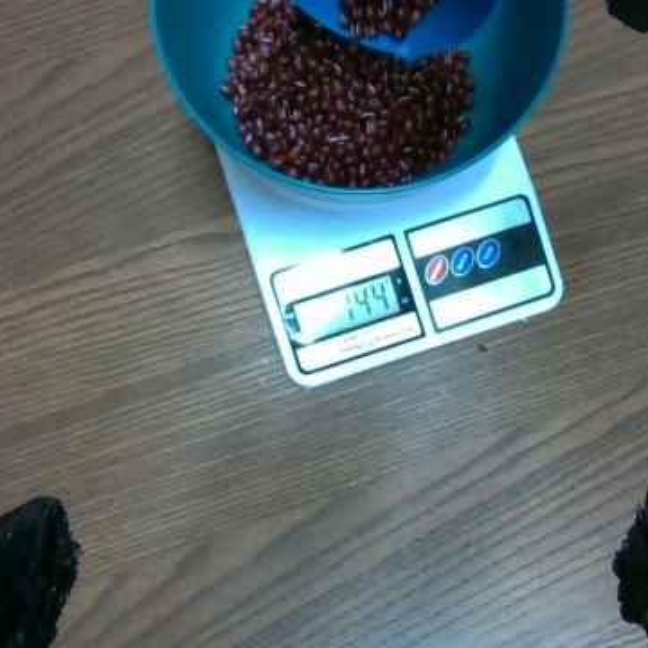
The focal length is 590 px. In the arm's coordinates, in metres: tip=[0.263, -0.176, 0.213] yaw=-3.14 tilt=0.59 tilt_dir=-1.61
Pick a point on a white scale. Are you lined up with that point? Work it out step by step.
White scale: at (404, 270)
Spot straight below the gripper: (344, 444)
Gap right in the image ≈ 0.029 m
Gap up in the image ≈ 0.090 m
Image right, in the arm's axes = (cos(yaw), sin(yaw)) = (cos(-3.14), sin(-3.14)) = (-1.000, -0.002)
Image up, in the arm's axes = (-sin(yaw), cos(yaw)) = (0.002, -1.000)
Move = gap right × image right + gap up × image up = 0.029 × (-1.000, -0.002) + 0.090 × (0.002, -1.000) = (-0.029, -0.090) m
Goal = tip + move = (0.263, -0.176) + (-0.029, -0.090) = (0.234, -0.266) m
Length of the move = √((-0.029)² + (-0.090)²) = 0.095 m
Lined up (within 0.02 m)? 0.095 ≥ 0.02, so no
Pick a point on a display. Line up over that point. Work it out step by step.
Display: at (351, 306)
Spot straight below the gripper: (344, 444)
Gap right in the image ≈ 0.003 m
Gap up in the image ≈ 0.071 m
Image right, in the arm's axes = (cos(yaw), sin(yaw)) = (cos(-3.14), sin(-3.14)) = (-1.000, -0.002)
Image up, in the arm's axes = (-sin(yaw), cos(yaw)) = (0.002, -1.000)
Move = gap right × image right + gap up × image up = 0.003 × (-1.000, -0.002) + 0.071 × (0.002, -1.000) = (-0.003, -0.071) m
Goal = tip + move = (0.263, -0.176) + (-0.003, -0.071) = (0.260, -0.247) m
Length of the move = √((-0.003)² + (-0.071)²) = 0.071 m
Lined up to begin with (within 0.02 m)? 0.071 ≥ 0.02, so no
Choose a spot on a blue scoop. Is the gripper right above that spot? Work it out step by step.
Blue scoop: at (440, 35)
Spot straight below the gripper: (344, 444)
Gap right in the image ≈ 0.043 m
Gap up in the image ≈ 0.200 m
Image right, in the arm's axes = (cos(yaw), sin(yaw)) = (cos(-3.14), sin(-3.14)) = (-1.000, -0.002)
Image up, in the arm's axes = (-sin(yaw), cos(yaw)) = (0.002, -1.000)
Move = gap right × image right + gap up × image up = 0.043 × (-1.000, -0.002) + 0.200 × (0.002, -1.000) = (-0.043, -0.200) m
Goal = tip + move = (0.263, -0.176) + (-0.043, -0.200) = (0.220, -0.376) m
Length of the move = √((-0.043)² + (-0.200)²) = 0.205 m
Lined up (within 0.02 m)? 0.205 ≥ 0.02, so no
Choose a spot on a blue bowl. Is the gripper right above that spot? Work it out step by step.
Blue bowl: at (515, 45)
Spot straight below the gripper: (344, 444)
Gap right in the image ≈ 0.075 m
Gap up in the image ≈ 0.187 m
Image right, in the arm's axes = (cos(yaw), sin(yaw)) = (cos(-3.14), sin(-3.14)) = (-1.000, -0.002)
Image up, in the arm's axes = (-sin(yaw), cos(yaw)) = (0.002, -1.000)
Move = gap right × image right + gap up × image up = 0.075 × (-1.000, -0.002) + 0.187 × (0.002, -1.000) = (-0.075, -0.187) m
Goal = tip + move = (0.263, -0.176) + (-0.075, -0.187) = (0.188, -0.363) m
Length of the move = √((-0.075)² + (-0.187)²) = 0.201 m
Lined up (within 0.02 m)? 0.201 ≥ 0.02, so no
